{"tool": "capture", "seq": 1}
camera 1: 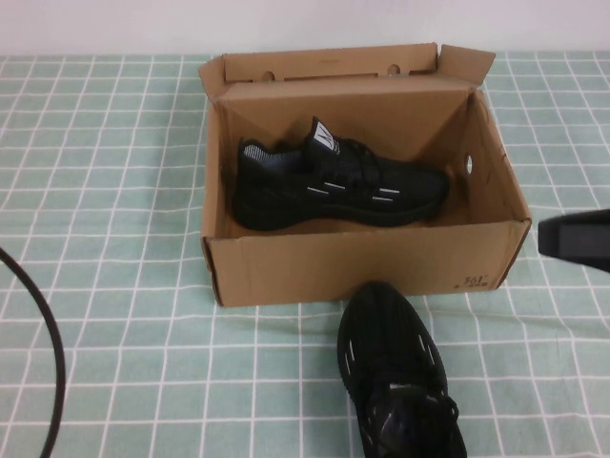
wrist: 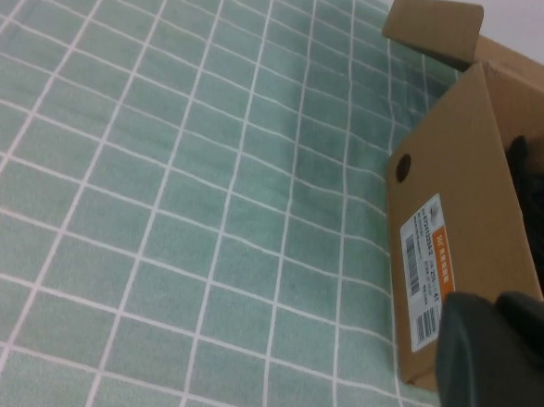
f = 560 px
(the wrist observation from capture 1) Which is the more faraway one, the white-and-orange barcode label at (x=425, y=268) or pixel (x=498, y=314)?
the white-and-orange barcode label at (x=425, y=268)
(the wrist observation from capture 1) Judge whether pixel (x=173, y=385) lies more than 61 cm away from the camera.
no
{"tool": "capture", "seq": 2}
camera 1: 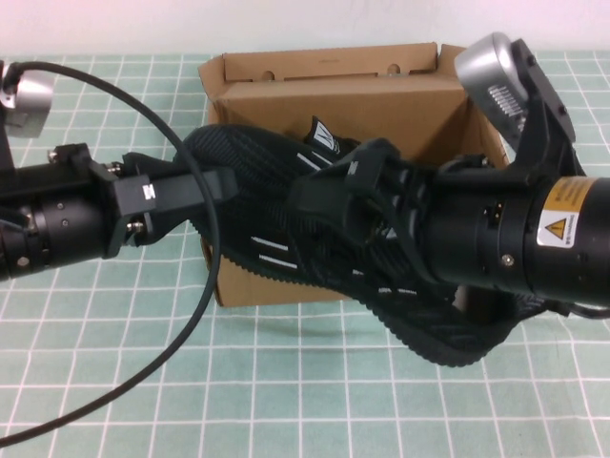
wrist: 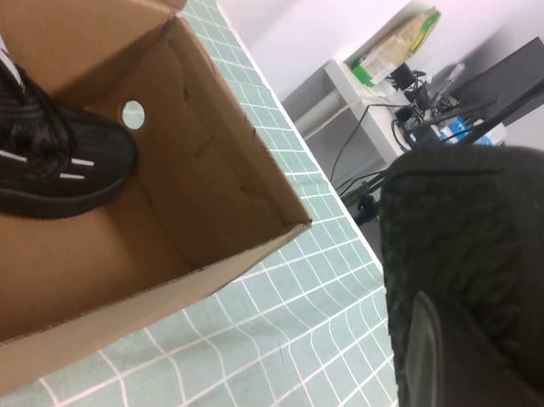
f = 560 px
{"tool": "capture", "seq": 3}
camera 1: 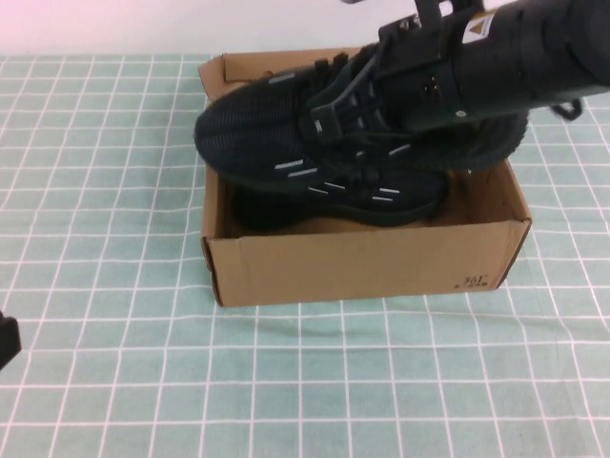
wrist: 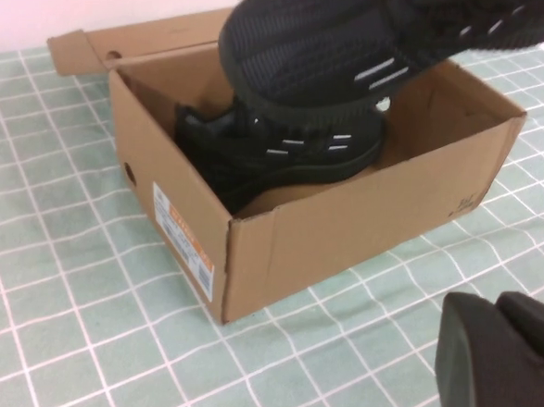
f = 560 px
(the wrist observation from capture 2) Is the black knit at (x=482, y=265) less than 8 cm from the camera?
no
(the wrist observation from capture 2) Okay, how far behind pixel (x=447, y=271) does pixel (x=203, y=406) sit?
30.2 cm
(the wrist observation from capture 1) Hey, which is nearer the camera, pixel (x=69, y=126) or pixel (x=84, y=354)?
pixel (x=84, y=354)
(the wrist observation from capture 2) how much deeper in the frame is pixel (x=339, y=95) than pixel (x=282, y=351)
81.8 cm
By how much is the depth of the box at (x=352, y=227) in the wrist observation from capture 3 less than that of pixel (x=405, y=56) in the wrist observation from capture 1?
16.0 cm
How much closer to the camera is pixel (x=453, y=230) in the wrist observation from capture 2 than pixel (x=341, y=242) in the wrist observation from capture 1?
31.8 cm
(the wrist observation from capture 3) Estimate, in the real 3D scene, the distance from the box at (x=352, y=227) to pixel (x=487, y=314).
36.7 cm
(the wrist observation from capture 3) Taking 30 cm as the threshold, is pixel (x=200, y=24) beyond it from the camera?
yes
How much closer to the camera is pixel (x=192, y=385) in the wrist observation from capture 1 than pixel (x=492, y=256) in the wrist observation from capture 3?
23.0 cm
